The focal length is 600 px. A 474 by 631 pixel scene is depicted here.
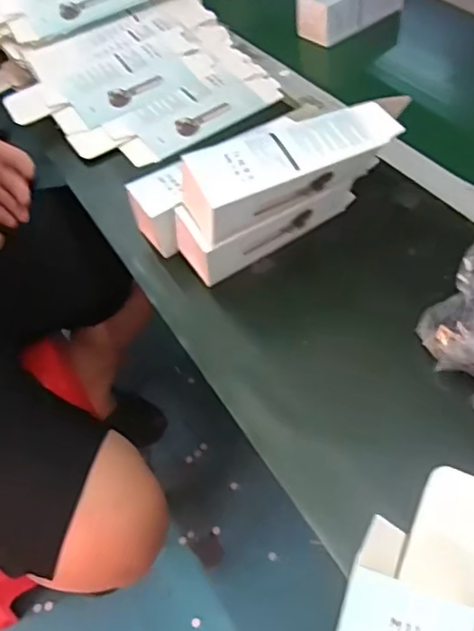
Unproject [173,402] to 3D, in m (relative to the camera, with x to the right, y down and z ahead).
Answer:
(-0.139, 0.191, 1.311)

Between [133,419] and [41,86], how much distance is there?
0.617 metres

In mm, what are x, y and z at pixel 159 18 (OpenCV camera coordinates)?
(-111, -430, 857)

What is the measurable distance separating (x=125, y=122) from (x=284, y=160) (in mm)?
341

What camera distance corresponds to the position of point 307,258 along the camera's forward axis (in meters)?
0.582

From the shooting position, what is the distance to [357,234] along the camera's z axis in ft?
1.951

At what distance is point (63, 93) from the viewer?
0.790 meters

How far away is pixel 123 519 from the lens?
2.088 feet

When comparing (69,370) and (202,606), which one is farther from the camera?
(202,606)

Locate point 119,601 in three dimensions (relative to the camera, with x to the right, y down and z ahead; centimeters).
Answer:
(-21.8, 53.2, 111.8)

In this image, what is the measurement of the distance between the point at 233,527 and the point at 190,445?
216 mm

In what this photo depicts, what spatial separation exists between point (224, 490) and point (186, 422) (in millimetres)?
173

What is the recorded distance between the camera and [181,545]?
116.7cm

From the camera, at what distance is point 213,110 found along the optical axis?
763 mm

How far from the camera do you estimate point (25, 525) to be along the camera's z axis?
2.122 feet

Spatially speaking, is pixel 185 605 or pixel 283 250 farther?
pixel 185 605

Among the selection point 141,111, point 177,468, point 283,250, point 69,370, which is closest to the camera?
point 283,250

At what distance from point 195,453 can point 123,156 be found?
2.473 ft

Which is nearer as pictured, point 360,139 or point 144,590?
point 360,139

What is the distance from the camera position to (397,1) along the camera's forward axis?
894 millimetres

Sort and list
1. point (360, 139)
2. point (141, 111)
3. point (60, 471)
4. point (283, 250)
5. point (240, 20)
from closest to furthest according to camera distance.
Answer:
point (360, 139)
point (283, 250)
point (60, 471)
point (141, 111)
point (240, 20)

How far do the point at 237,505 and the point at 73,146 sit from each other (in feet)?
2.468

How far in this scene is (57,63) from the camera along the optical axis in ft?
2.668
